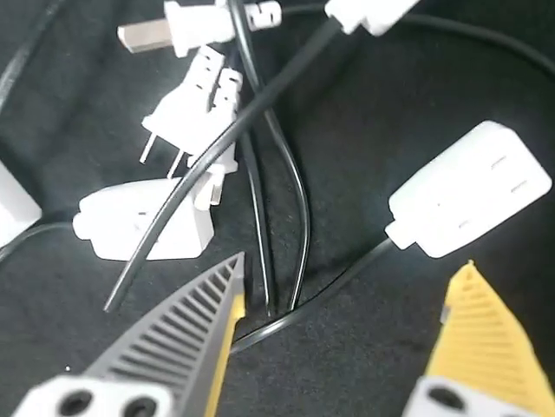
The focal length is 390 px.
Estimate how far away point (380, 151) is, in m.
0.159
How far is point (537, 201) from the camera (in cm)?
16.0
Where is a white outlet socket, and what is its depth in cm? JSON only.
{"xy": [473, 203], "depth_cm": 14.3}
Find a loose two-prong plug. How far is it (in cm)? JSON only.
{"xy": [186, 118], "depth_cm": 14.8}
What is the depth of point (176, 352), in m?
0.087
